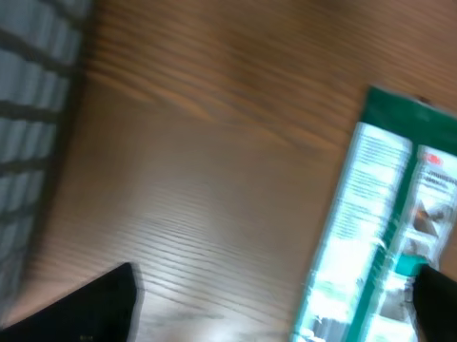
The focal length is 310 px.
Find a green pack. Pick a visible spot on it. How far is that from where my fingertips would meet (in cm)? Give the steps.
Where the fingertips would meet: pixel (268, 280), depth ≈ 9.5 cm
Green pack: pixel (409, 160), depth ≈ 30.9 cm
Forward = object depth - fingertip depth = 30.9 - 9.5 = 21.4 cm
Right of the fingertips ≈ 13.9 cm
Down from the fingertips ≈ -4.5 cm
Straight-line distance = √(forward² + right² + down²) = √(21.4² + 13.9² + (-4.5)²) = 25.9 cm
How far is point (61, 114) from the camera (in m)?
0.24
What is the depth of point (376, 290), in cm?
31.0
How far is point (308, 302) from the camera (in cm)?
30.8
